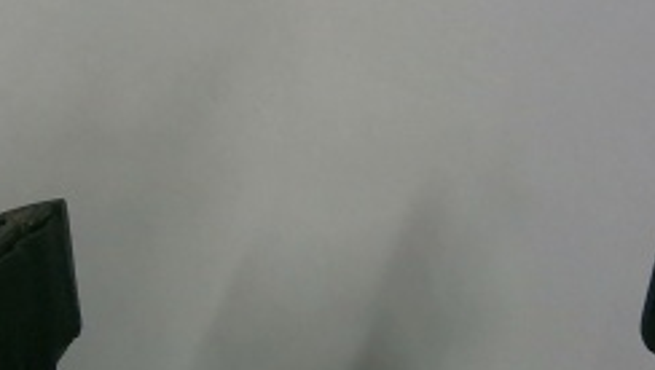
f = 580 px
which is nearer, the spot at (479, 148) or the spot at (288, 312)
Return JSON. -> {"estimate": "spot at (288, 312)"}
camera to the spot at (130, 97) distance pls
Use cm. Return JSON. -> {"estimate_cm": 16.0}
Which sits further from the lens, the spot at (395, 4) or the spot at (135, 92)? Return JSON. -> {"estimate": "spot at (395, 4)"}
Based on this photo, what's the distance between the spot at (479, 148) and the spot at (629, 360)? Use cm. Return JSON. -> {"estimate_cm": 7.1}
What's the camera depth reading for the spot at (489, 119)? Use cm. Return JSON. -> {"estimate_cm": 17.8}
